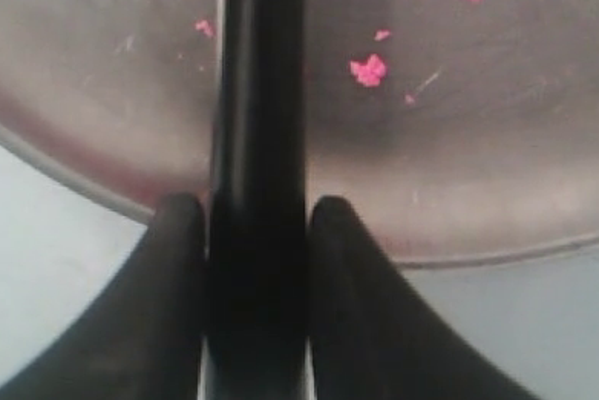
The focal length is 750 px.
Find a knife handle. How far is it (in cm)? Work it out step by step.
Position in the image: (261, 65)
Opposite edges: (219, 101), (304, 101)
Size in pixels = 304 − 219 = 85 px
True size ≈ 1.4 cm
Depth = focal length × true size ÷ size in pixels = 750 × 1.4 ÷ 85 = 12.4 cm
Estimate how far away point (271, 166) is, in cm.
12.2
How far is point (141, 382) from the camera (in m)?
0.072
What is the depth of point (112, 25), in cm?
15.3
